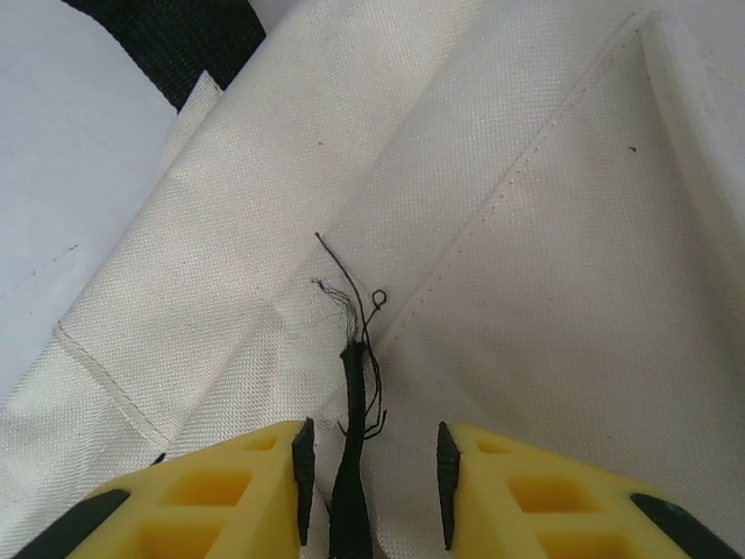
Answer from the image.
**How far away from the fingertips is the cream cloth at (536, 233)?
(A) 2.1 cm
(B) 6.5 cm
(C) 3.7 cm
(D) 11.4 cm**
B

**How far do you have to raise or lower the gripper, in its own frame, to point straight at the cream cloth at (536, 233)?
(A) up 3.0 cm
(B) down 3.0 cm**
A

